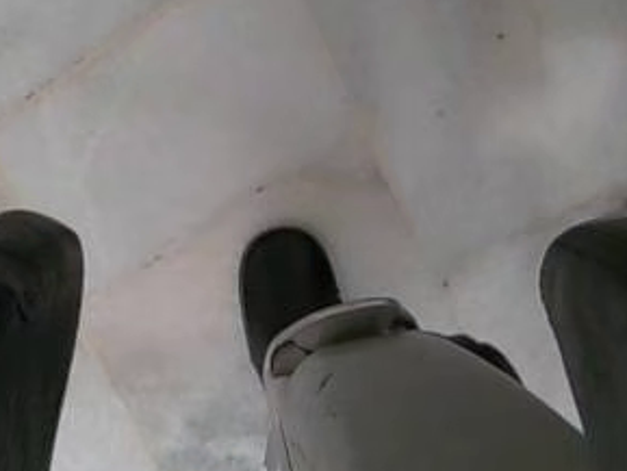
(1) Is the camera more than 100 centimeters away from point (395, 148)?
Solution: No
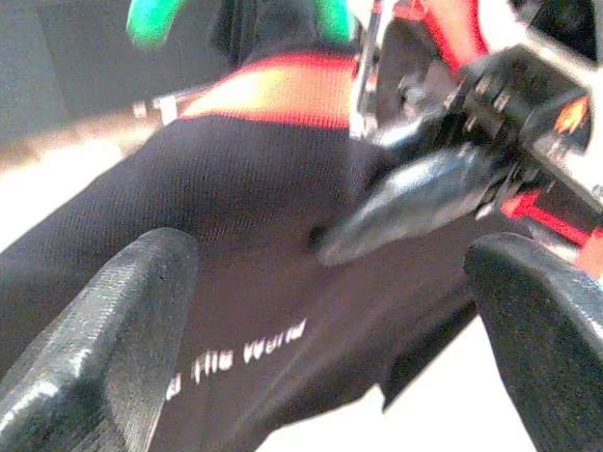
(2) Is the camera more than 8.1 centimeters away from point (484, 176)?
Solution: Yes
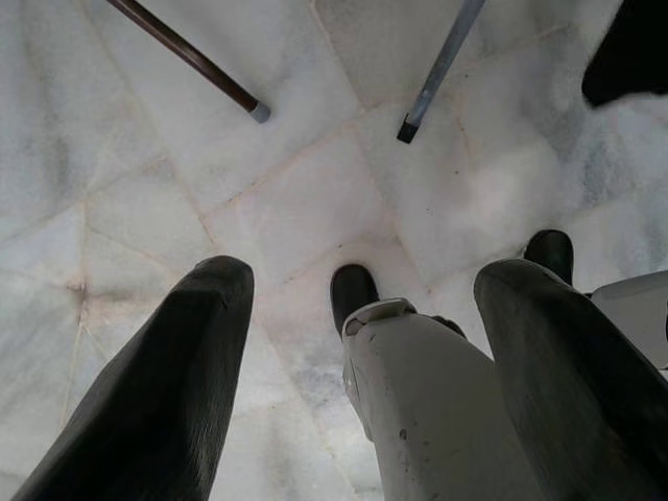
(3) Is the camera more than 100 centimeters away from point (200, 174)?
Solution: No
